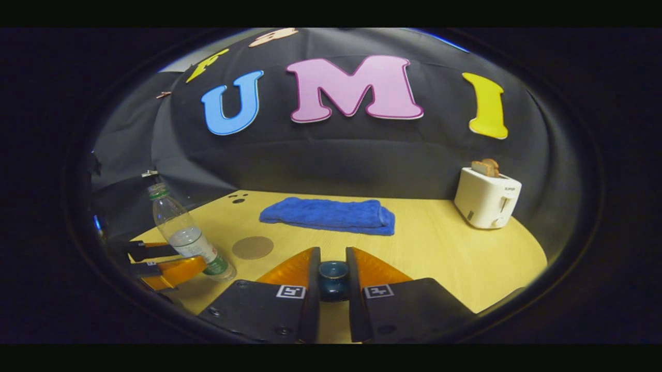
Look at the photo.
distance pixel column 239, row 183 to pixel column 370, row 251 (meters): 0.683
pixel column 370, row 251 distance to camera (meters): 0.286
pixel column 266, row 279 or pixel column 406, row 122 nearer camera: pixel column 266, row 279
depth reading for pixel column 239, row 183 (meters): 0.668
pixel column 438, row 165 camera distance (meters): 0.385
distance from camera to pixel column 405, row 212 (meters): 0.429
